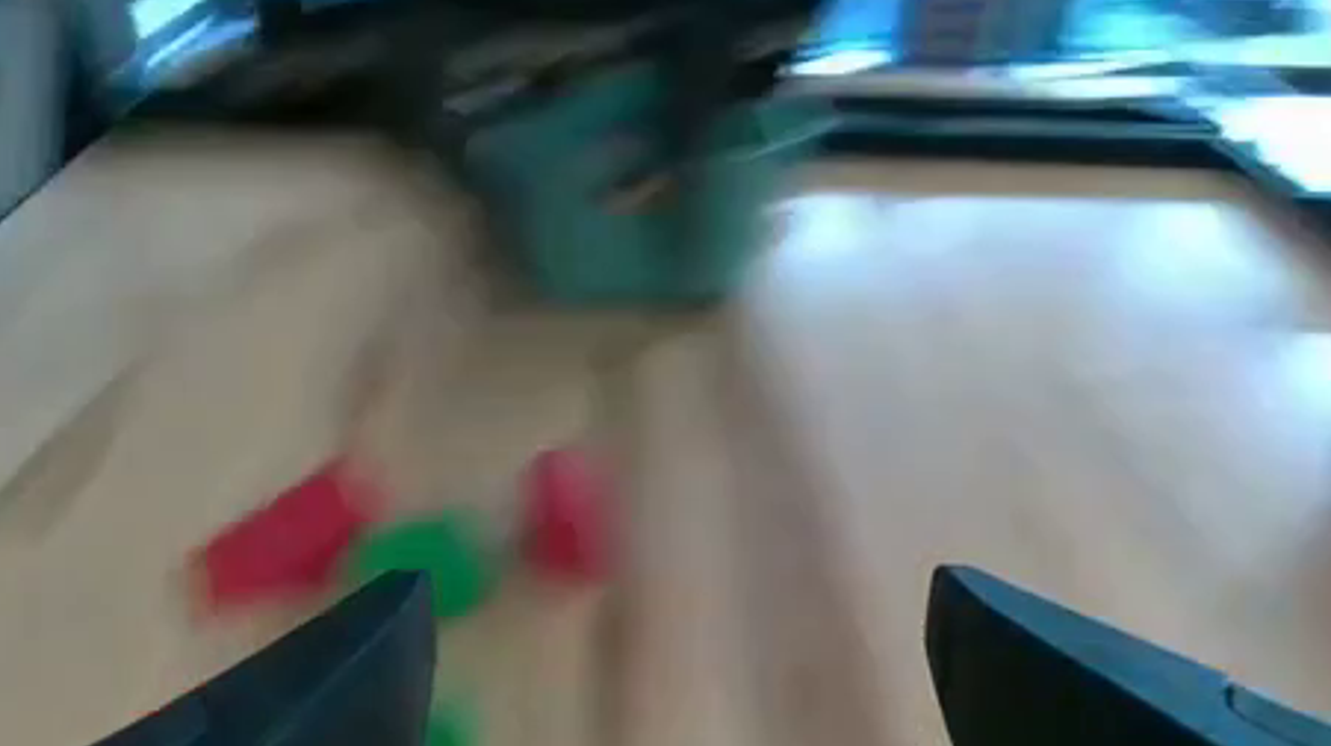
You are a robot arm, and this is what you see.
I'd like to know the width of the red block at column 272, row 555.
=> 1.3 inches
Tell me how long the red block at column 272, row 555 is, end to end.
=> 2.4 inches
Camera distance of the red block at column 272, row 555?
=> 12.0 inches
How far off is the rounded green block at column 429, row 544 from whoever took this picture?
=> 11.8 inches
